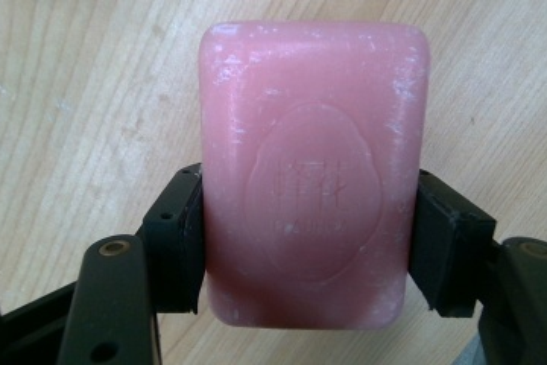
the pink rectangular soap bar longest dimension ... 7.0 cm
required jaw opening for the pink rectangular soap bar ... 4.8 cm
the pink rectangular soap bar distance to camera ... 6.7 cm
